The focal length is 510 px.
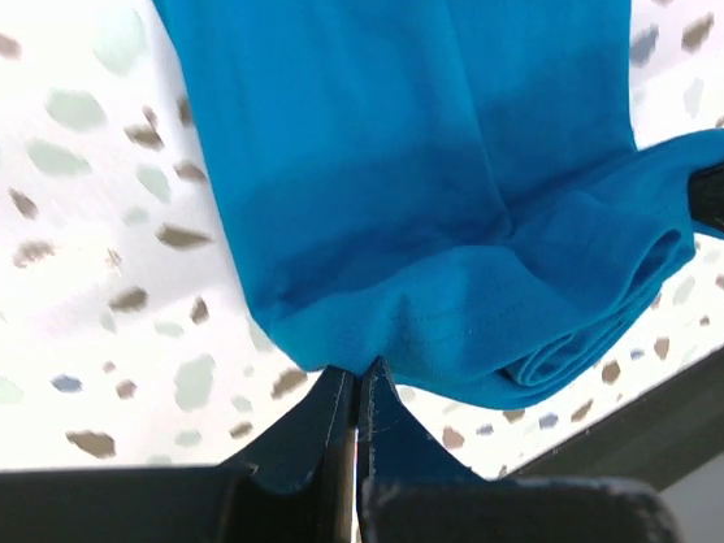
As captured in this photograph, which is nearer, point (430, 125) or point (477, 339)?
point (477, 339)

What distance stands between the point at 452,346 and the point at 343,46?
0.107 meters

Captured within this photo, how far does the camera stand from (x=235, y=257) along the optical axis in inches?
7.47

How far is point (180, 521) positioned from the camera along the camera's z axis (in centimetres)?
3.2

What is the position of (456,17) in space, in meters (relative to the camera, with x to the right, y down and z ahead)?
(0.034, -0.091, 0.181)

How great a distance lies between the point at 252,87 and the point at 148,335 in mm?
103

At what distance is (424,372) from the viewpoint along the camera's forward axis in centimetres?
13.8

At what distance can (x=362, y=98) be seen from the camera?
17.8 centimetres

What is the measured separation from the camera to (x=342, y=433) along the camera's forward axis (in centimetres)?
8.8

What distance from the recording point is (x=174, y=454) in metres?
0.226

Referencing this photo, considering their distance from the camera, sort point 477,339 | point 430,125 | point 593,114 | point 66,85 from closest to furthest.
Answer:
point 477,339, point 66,85, point 430,125, point 593,114

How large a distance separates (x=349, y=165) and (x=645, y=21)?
0.490 feet

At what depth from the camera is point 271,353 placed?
22.1 centimetres

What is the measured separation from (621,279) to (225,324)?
0.485 ft

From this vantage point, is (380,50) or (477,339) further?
(380,50)

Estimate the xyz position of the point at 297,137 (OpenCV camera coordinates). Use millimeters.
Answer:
(-22, -46, 177)

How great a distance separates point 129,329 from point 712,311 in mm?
339

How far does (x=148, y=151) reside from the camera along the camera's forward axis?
0.570ft

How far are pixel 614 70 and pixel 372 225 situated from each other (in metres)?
0.122

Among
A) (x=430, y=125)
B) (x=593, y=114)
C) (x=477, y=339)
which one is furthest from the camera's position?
(x=593, y=114)

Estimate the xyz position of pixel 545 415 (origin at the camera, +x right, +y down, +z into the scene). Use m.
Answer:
(0.111, 0.087, 0.299)

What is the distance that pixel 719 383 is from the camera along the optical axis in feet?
1.142
